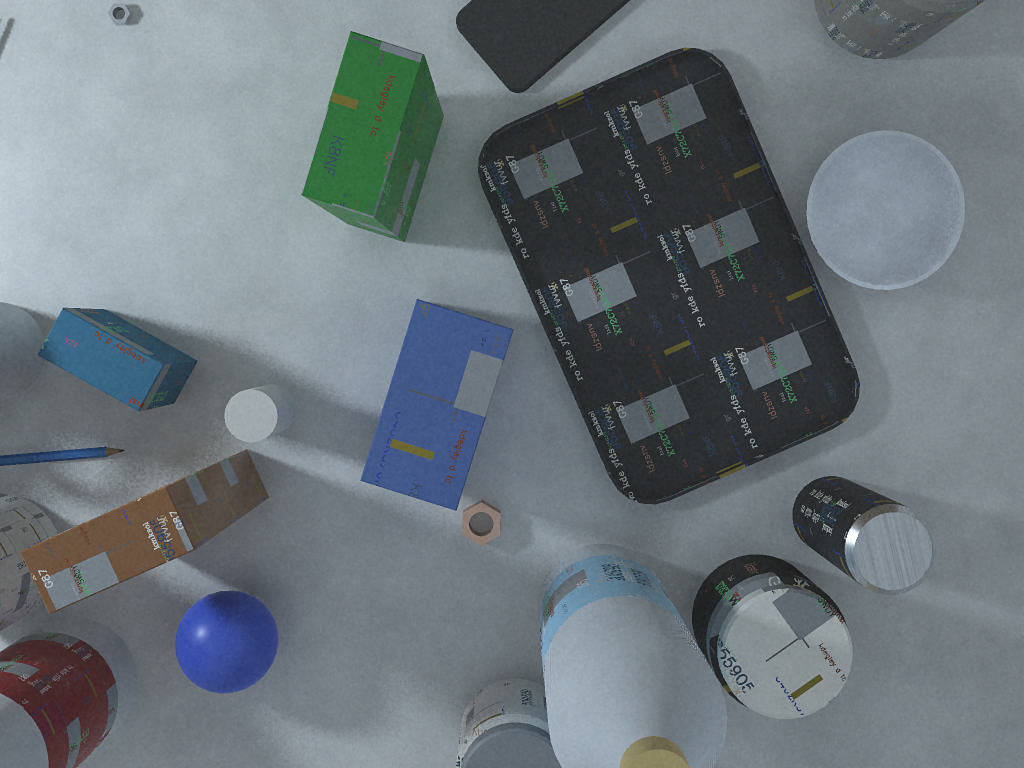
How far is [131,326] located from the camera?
0.781 m

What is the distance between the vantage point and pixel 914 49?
2.569 ft

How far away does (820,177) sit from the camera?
763 millimetres

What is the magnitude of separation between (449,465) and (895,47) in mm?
392

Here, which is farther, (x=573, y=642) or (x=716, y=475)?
(x=716, y=475)

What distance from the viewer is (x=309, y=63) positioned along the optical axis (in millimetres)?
783

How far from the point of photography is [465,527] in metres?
0.785

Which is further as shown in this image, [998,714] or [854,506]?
[998,714]

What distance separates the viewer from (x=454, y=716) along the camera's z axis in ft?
2.643

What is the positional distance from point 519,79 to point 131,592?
1.443ft

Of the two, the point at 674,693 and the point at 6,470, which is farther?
the point at 6,470

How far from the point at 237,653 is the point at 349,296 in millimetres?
246

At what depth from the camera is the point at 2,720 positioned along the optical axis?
0.624m

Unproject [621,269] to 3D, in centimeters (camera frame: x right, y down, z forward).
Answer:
(7.4, -7.8, 78.7)

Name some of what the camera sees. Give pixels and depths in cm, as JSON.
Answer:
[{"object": "can", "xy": [865, 534], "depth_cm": 66.4}, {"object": "nut", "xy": [114, 12], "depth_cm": 77.8}]

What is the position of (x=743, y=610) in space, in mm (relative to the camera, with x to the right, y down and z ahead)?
(141, 138, 704)

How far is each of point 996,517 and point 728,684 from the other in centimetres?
23.9

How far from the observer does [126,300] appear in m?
0.791
